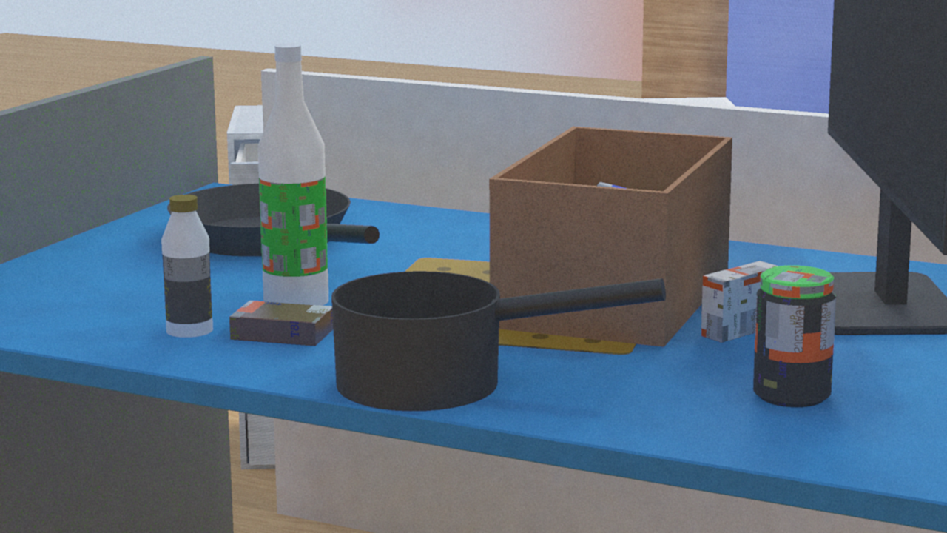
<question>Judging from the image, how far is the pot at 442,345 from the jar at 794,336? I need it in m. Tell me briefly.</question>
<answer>The straight-line distance between the pot at 442,345 and the jar at 794,336 is 0.34 m.</answer>
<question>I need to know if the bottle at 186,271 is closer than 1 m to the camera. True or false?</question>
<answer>false</answer>
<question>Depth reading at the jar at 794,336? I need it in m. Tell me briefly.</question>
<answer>The jar at 794,336 has a depth from the camera of 1.82 m.</answer>
